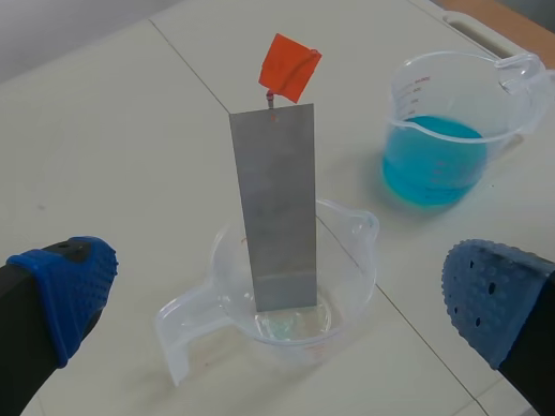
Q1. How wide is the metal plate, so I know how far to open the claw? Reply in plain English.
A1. The real-world width of the metal plate is close to 1.7 in.

